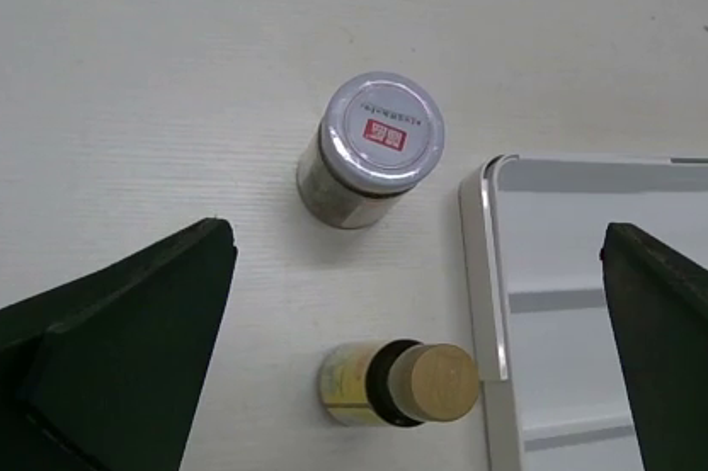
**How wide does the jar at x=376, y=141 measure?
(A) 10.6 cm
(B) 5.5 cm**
(B)

